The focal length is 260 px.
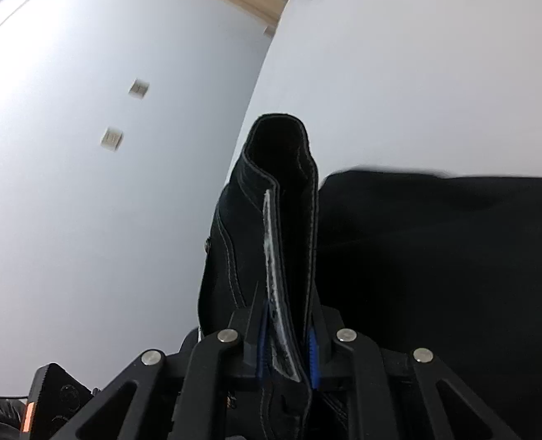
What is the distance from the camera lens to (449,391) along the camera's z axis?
0.165ft

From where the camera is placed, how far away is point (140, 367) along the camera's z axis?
2.55 inches

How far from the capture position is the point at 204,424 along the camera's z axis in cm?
4.6

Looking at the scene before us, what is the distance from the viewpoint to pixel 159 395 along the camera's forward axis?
5.8 centimetres

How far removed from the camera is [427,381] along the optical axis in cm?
5.6

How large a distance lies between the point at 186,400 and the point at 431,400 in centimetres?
6.8

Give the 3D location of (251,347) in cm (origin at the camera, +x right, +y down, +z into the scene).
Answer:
(-0.7, 4.4, 7.9)

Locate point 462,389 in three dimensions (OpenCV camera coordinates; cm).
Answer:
(5.7, 5.2, 4.7)

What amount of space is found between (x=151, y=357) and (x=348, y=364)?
2.61 inches

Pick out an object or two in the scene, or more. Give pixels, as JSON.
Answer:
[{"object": "pants", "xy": [449, 265]}, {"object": "pale floor", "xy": [76, 140]}]

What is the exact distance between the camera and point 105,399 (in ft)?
0.16

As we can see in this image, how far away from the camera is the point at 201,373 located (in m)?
0.06

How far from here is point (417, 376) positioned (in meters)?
0.06
